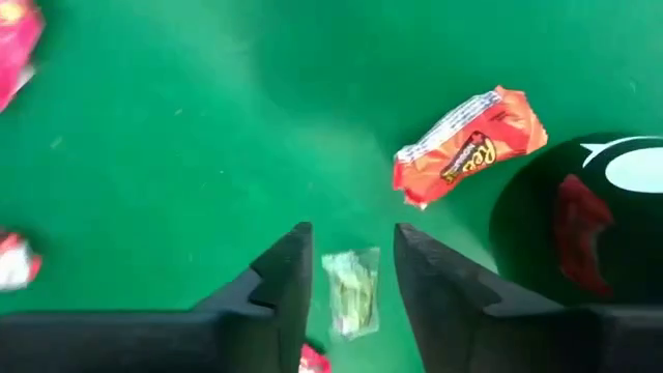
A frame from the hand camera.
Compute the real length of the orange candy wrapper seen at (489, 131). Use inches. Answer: 2.9 inches.
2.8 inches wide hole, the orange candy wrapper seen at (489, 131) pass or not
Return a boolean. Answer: True
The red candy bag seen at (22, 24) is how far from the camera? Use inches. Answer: 6.6 inches.
